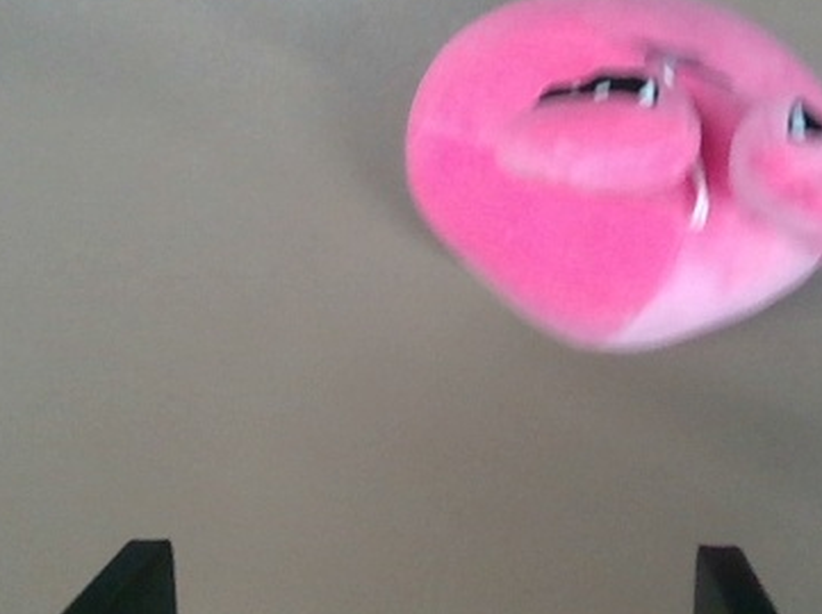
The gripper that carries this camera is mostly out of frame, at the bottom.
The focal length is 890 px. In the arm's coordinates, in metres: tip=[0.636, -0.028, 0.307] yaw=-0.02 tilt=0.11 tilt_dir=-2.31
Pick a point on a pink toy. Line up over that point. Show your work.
Pink toy: at (634, 164)
Spot straight below the gripper: (514, 285)
Error right in the picture ≈ 0.046 m
Error up in the picture ≈ 0.074 m
Picture right, in the arm's axes = (cos(yaw), sin(yaw)) = (cos(-0.02), sin(-0.02)) = (1.000, -0.020)
Picture up, in the arm's axes = (-sin(yaw), cos(yaw)) = (0.020, 1.000)
Move = error right × picture right + error up × picture up = 0.046 × (1.000, -0.020) + 0.074 × (0.020, 1.000) = (0.047, 0.073) m
Goal = tip + move = (0.636, -0.028) + (0.047, 0.073) = (0.683, 0.045) m
Distance to move = √(0.047² + 0.073²) = 0.087 m
Lined up before the move (within 0.02 m)? 0.087 ≥ 0.02, so no
